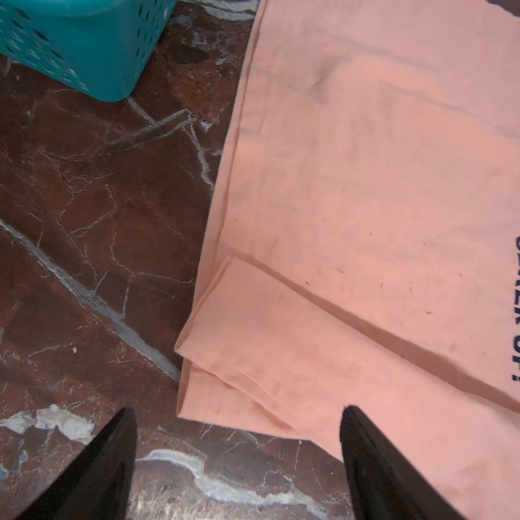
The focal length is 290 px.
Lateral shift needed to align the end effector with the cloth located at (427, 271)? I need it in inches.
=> 5.4 inches to the right
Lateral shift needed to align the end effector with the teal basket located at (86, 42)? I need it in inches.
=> 2.6 inches to the left
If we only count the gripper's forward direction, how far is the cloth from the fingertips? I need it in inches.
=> approx. 4.7 inches
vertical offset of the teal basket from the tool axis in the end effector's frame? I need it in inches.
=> 4.3 inches up
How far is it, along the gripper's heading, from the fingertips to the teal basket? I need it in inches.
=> approx. 3.7 inches
